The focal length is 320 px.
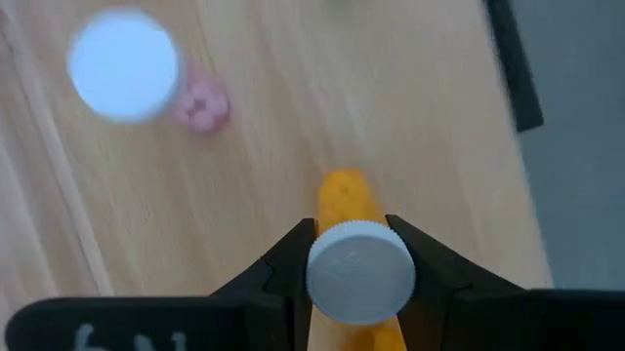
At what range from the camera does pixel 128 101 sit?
7.6 centimetres

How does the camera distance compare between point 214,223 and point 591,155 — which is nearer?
point 214,223

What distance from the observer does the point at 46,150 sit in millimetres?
275

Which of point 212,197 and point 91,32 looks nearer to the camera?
point 91,32

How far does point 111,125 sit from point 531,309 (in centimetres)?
15.4

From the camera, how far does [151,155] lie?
0.14 meters

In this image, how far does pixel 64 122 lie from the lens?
5.24 inches

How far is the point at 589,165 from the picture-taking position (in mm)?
783

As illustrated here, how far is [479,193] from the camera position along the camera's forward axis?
13.8cm

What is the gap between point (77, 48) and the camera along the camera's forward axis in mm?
74

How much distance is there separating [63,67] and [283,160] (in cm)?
10.1

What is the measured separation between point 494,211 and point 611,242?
94.4 cm

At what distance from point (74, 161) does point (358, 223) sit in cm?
12.9

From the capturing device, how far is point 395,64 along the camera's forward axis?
0.13 m

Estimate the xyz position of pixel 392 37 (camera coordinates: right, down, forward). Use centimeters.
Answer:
(3.2, -5.9, 13.3)

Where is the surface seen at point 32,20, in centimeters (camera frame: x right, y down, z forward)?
(-11.8, -6.5, 13.0)

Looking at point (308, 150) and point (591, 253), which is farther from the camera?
point (591, 253)

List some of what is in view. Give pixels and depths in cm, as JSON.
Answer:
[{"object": "upright orange bottle", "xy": [360, 284], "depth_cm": 7.3}]
